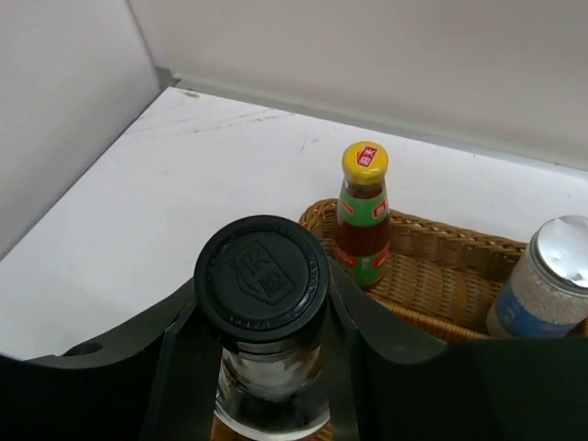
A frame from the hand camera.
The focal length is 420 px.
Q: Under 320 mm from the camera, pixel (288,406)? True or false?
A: True
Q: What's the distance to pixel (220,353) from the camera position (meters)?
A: 0.12 m
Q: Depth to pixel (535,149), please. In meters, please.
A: 0.55 m
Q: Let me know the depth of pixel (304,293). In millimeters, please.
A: 102 mm
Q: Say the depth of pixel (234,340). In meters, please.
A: 0.10 m
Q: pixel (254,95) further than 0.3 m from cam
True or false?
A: True
